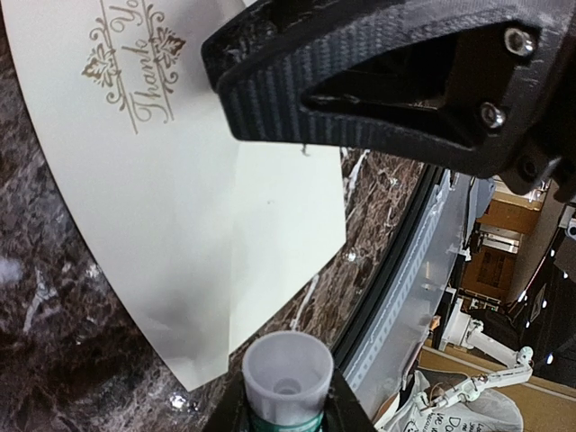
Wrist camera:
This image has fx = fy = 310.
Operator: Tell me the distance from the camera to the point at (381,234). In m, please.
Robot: 0.22 meters
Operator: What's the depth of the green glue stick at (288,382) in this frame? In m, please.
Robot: 0.07 meters
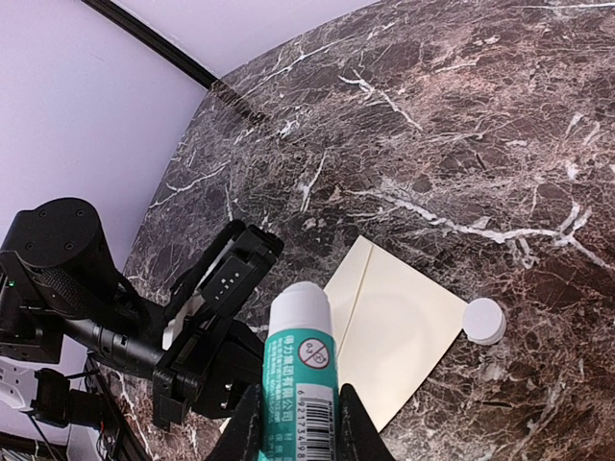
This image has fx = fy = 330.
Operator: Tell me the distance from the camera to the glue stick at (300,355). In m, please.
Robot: 0.09 meters
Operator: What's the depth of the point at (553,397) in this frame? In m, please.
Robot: 0.12 meters
